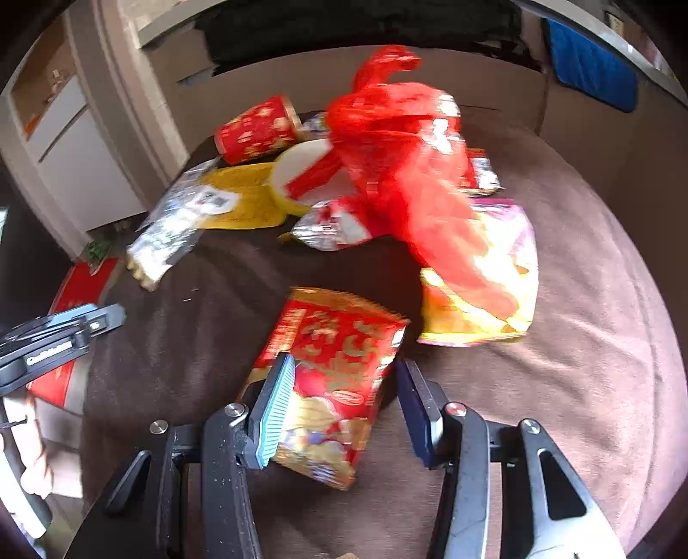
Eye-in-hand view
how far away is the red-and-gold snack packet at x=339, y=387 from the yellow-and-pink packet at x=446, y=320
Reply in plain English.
In the real scene, the yellow-and-pink packet at x=446, y=320 and the red-and-gold snack packet at x=339, y=387 are separated by 5.7 cm, point to point.
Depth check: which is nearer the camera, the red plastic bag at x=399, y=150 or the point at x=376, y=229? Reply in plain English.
Between the red plastic bag at x=399, y=150 and the point at x=376, y=229, the one more in the foreground is the red plastic bag at x=399, y=150.
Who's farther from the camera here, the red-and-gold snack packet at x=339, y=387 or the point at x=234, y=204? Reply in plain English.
Comparing how far the red-and-gold snack packet at x=339, y=387 and the point at x=234, y=204 are from the camera, the farther is the point at x=234, y=204.
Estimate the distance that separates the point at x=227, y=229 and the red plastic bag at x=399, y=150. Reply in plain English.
Taking depth into account, the point at x=227, y=229 and the red plastic bag at x=399, y=150 are 14.3 cm apart.
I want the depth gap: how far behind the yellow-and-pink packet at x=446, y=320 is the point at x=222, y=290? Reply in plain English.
Depth-wise, the point at x=222, y=290 exceeds the yellow-and-pink packet at x=446, y=320 by 4.7 cm.
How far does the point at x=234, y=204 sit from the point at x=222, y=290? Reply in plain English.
The segment joining the point at x=222, y=290 and the point at x=234, y=204 has a length of 8.9 cm.
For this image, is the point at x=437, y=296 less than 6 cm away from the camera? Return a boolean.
false
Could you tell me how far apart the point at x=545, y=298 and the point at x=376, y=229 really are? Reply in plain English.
The segment joining the point at x=545, y=298 and the point at x=376, y=229 has a length of 11.9 cm.
